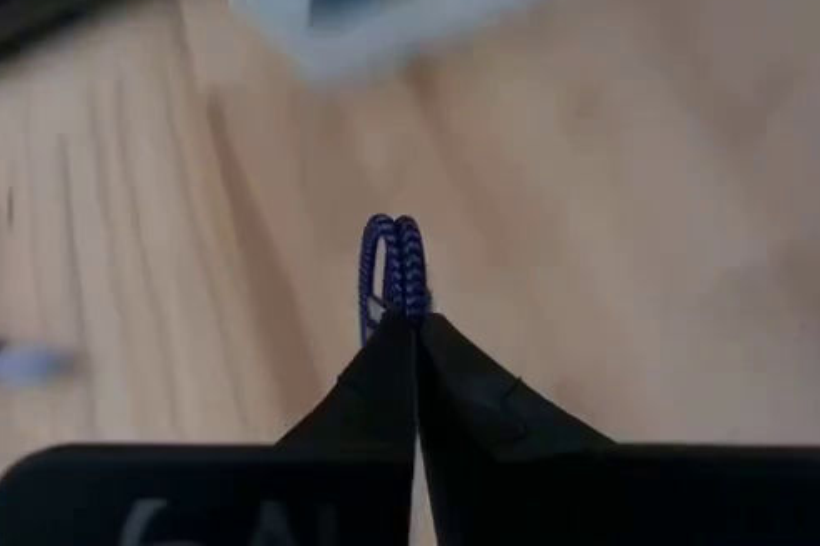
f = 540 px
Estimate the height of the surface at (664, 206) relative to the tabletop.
0.0cm
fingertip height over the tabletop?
18.0cm
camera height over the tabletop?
28.9cm
